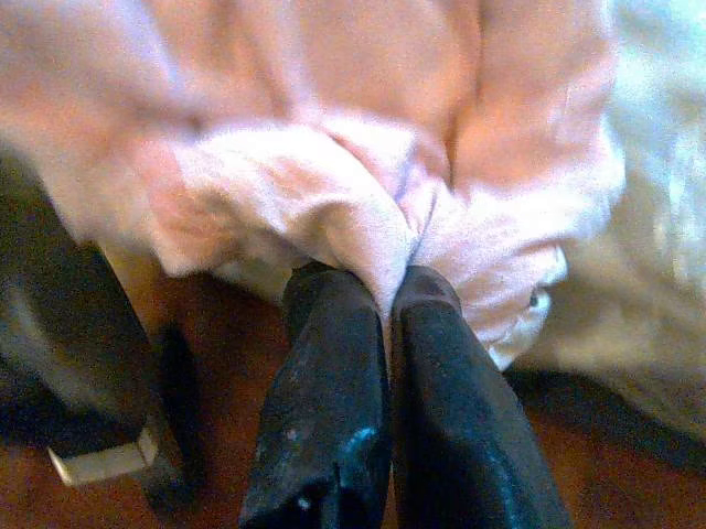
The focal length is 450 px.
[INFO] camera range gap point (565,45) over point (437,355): 5 cm
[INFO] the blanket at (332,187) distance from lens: 8 cm
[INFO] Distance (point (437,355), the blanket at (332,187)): 4 cm
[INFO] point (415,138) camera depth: 11 cm
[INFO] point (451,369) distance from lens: 6 cm
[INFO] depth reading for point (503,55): 11 cm
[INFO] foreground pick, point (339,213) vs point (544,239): point (339,213)
